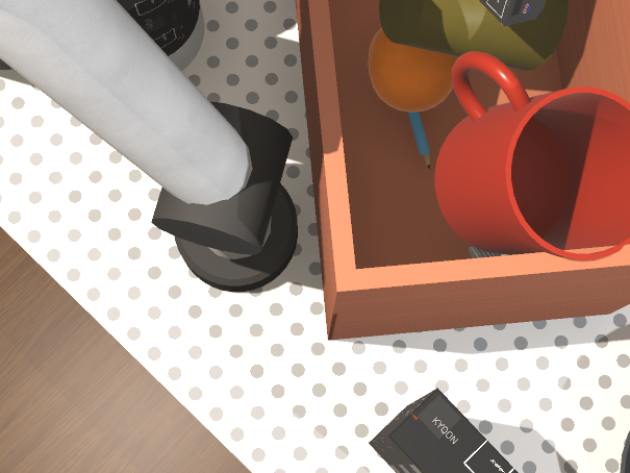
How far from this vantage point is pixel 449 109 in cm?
80.5

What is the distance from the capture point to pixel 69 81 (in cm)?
44.7

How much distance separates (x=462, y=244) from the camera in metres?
0.784

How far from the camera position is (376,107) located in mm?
805

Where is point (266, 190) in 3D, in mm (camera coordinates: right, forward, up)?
(-27, 620, 26)

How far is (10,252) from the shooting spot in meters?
1.429

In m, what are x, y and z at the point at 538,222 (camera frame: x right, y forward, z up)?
(0.133, 0.655, 0.008)

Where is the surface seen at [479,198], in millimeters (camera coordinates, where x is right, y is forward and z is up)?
(87, 582, 20)

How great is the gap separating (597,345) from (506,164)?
274 millimetres

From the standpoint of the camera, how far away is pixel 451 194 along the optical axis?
61.9cm

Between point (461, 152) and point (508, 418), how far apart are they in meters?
0.238

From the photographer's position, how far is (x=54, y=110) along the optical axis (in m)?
0.805

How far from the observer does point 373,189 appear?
0.792m

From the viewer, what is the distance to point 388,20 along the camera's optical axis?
70.8 cm
